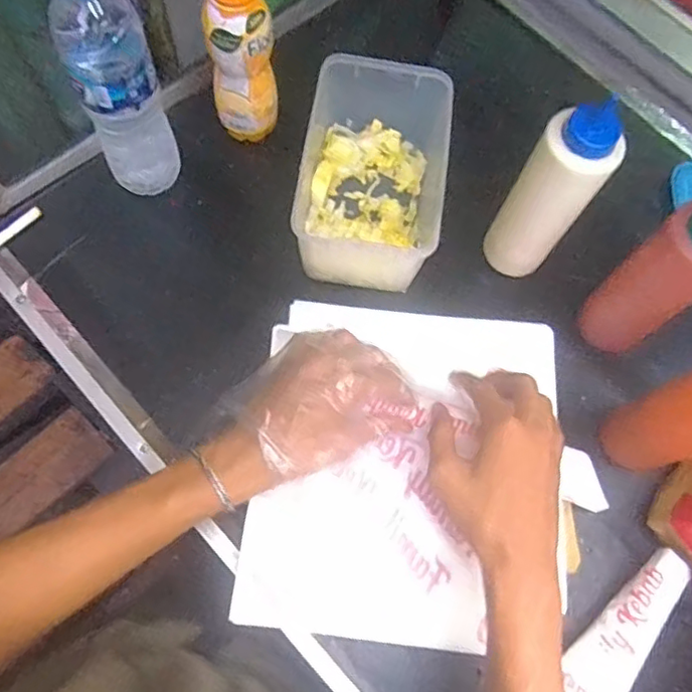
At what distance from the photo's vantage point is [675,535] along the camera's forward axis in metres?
0.481

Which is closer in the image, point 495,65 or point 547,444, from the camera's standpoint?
point 547,444

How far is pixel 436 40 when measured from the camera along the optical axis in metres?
0.745

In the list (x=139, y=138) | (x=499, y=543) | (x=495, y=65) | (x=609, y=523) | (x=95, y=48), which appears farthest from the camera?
(x=495, y=65)

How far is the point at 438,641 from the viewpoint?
0.470 metres

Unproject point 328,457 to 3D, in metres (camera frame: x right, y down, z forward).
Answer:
(-0.013, 0.084, 0.453)

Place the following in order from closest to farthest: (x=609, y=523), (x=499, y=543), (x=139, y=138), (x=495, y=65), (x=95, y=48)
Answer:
(x=499, y=543) → (x=95, y=48) → (x=609, y=523) → (x=139, y=138) → (x=495, y=65)

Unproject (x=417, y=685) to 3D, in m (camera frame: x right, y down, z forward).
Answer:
(0.056, 0.266, 0.470)

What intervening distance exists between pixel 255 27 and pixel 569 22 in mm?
424

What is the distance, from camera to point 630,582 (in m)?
0.486

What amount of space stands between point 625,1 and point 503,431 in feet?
1.943

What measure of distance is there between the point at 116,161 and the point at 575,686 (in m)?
0.593

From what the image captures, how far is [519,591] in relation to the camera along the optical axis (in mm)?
392

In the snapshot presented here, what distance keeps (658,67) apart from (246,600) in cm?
72.4

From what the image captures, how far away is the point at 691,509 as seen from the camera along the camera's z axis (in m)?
0.476

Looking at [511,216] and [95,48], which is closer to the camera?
[95,48]

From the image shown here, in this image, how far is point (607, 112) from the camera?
0.424m

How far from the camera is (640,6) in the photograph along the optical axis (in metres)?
0.710

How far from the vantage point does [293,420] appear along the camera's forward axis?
1.430ft

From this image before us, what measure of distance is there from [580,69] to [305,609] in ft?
2.125

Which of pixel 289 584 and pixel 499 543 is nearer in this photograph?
pixel 499 543

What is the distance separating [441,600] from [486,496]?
0.121 m

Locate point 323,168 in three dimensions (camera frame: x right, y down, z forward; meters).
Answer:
(-0.022, -0.173, 0.585)
